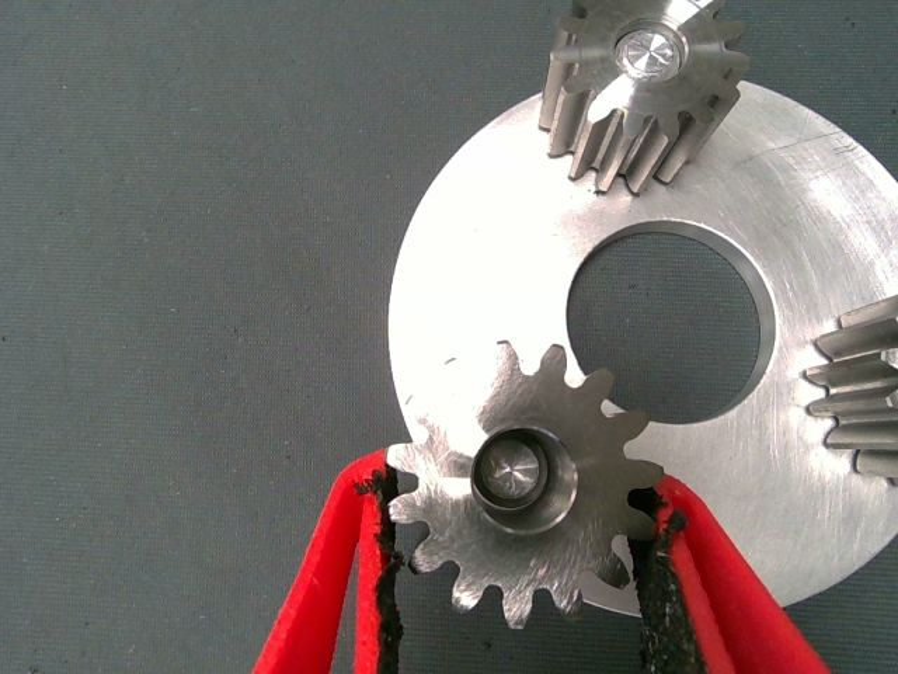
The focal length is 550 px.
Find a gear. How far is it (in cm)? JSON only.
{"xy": [643, 77], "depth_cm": 11.1}
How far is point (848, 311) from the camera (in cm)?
12.7
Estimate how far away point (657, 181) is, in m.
0.134
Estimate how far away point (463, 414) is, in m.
0.081
